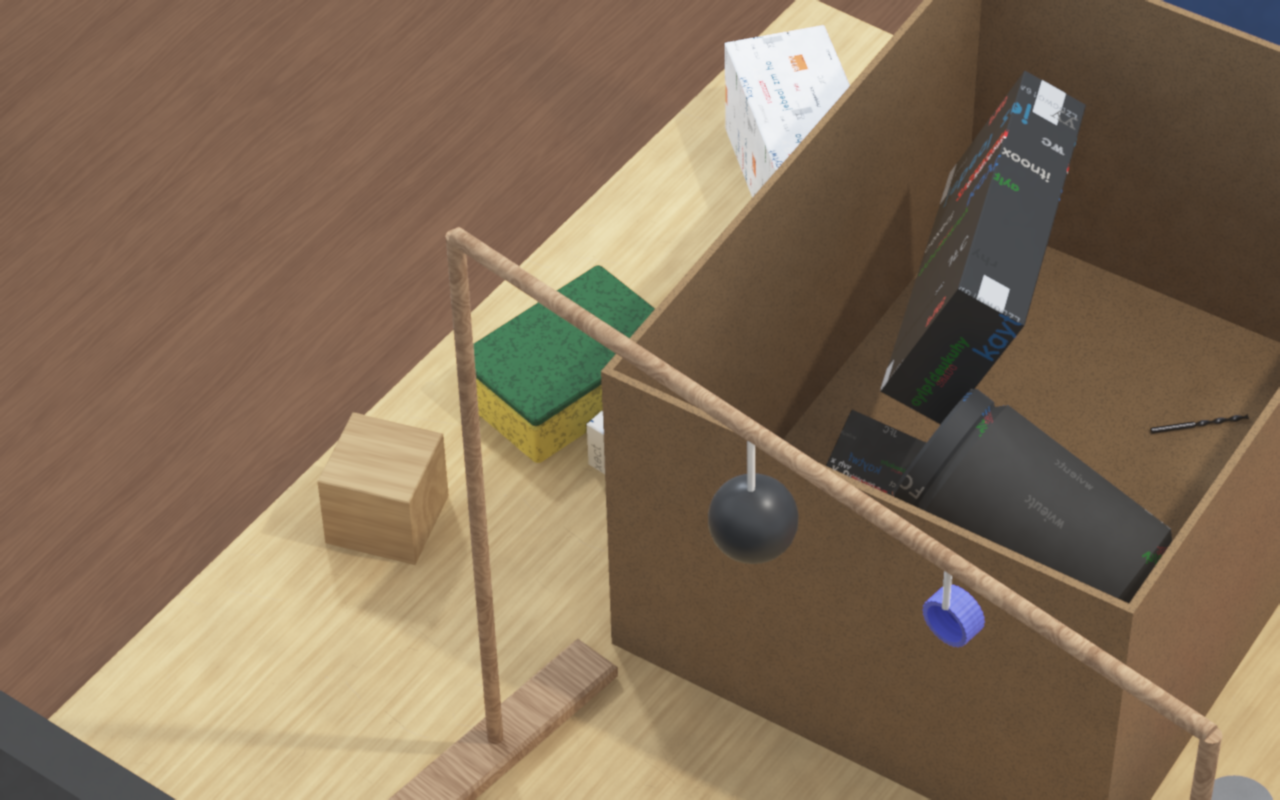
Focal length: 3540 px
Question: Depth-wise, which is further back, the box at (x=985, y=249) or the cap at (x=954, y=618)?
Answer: the box

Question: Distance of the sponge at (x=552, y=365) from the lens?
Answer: 2.04 metres

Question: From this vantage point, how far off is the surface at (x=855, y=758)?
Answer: 1.89 metres

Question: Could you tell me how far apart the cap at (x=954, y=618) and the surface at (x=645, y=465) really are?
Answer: 0.33 metres

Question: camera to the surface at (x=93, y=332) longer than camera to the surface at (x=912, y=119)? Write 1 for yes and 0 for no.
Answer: 1

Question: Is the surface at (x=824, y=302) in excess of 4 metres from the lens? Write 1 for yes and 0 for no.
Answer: 0

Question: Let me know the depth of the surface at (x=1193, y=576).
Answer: 1.75 metres

